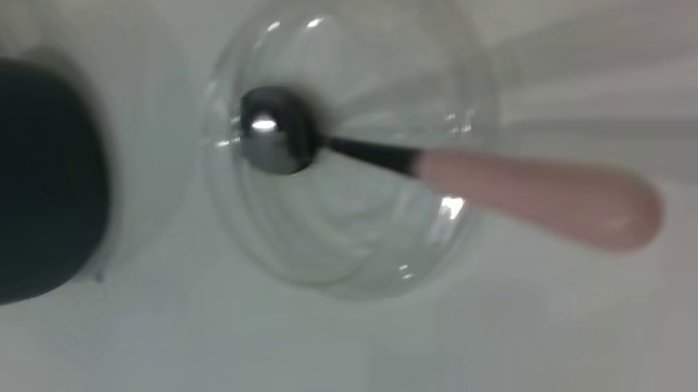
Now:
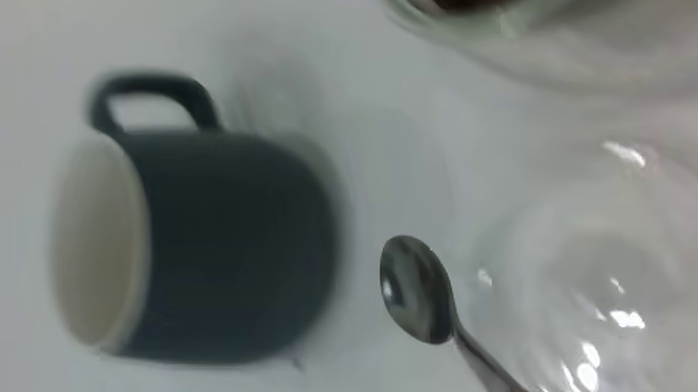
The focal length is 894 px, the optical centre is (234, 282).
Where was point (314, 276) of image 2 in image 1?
[86, 187]
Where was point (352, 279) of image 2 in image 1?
[126, 181]
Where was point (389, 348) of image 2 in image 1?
[173, 240]
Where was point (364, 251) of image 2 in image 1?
[128, 150]
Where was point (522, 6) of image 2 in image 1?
out of view
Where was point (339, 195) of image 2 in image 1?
[93, 99]
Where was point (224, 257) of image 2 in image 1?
out of view
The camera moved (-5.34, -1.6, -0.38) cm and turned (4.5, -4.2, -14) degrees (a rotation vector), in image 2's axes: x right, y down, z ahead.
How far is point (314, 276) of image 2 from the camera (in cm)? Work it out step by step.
Match in image 1: (86, 187)
Lens distortion: small
Corrected for the turn = (86, 187) rotated by (-4.5, 4.2, 14) degrees = (171, 233)
Parallax in x = 171 − 314 = -143 px
Pixels from centre = 171 − 234 = -63 px
Depth = (focal length × move right − pixels from centre × move ahead) ÷ parallax = (894 × (-5.34) − (-63) × (-0.38)) ÷ (-143) = (-4773.96 − 23.94) ÷ (-143) = -4797.9 ÷ (-143) = 33.6 cm
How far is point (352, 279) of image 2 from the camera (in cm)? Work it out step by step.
Match in image 1: (126, 181)
Lens distortion: small
Corrected for the turn = (126, 181) rotated by (-4.5, 4.2, 14) degrees = (211, 236)
Parallax in x = 211 − 352 = -141 px
Pixels from centre = 211 − 234 = -23 px
Depth = (focal length × move right − pixels from centre × move ahead) ÷ parallax = (894 × (-5.34) − (-23) × (-0.38)) ÷ (-141) = (-4773.96 − 8.74) ÷ (-141) = -4782.7 ÷ (-141) = 33.9 cm
